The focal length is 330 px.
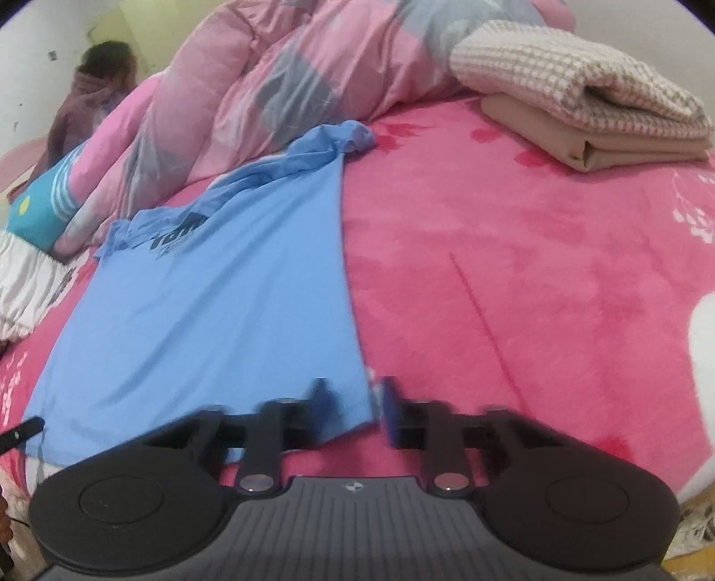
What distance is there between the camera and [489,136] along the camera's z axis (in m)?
0.336

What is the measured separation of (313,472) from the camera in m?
0.136

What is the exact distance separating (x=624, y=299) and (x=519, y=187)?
142 millimetres

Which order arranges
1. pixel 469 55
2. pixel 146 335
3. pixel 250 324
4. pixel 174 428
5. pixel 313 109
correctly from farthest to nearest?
1. pixel 313 109
2. pixel 469 55
3. pixel 146 335
4. pixel 250 324
5. pixel 174 428

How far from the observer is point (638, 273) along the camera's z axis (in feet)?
0.496

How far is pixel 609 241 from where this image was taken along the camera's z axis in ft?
0.577

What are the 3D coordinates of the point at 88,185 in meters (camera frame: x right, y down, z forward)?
(-0.607, -0.276, 0.544)

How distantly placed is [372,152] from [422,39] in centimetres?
22.4

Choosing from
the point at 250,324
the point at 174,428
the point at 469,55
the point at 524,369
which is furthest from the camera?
the point at 469,55

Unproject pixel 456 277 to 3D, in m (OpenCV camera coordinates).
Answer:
(0.062, -0.018, 0.200)

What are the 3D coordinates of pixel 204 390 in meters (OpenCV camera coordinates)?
(-0.089, 0.049, 0.179)

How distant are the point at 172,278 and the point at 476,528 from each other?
1.196 feet

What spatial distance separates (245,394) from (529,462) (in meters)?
0.144

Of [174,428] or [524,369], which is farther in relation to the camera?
[524,369]

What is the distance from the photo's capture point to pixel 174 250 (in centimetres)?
37.8

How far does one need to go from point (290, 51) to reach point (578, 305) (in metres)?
0.548

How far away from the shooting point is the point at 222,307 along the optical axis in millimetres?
254

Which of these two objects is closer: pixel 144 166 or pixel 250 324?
pixel 250 324

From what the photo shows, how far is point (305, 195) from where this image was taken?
1.106 ft

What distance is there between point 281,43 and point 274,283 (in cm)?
53.7

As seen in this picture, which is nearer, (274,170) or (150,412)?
(150,412)

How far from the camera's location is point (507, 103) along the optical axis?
30.8cm

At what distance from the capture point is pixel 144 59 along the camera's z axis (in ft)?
4.540
